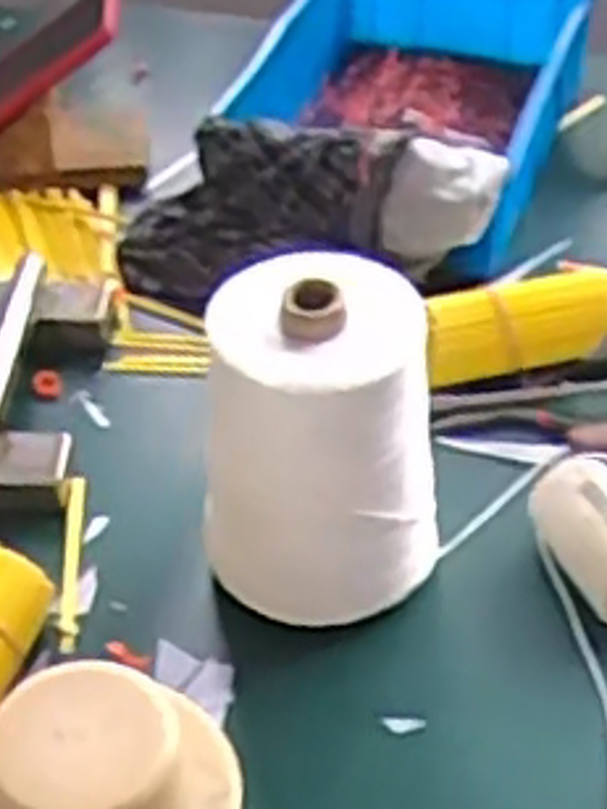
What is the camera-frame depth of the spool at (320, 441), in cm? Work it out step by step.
Edge pixels: (305, 251), (326, 626)
Actual size across the view ≈ 17.9 cm
Size in the image = sqrt((326 - 305)^2 + (626 - 251)^2) = 376 px
Focal length ≈ 1470 px
Depth = focal length * actual size / size in the image = 1470 * 17.9 / 376 = 70.0 cm
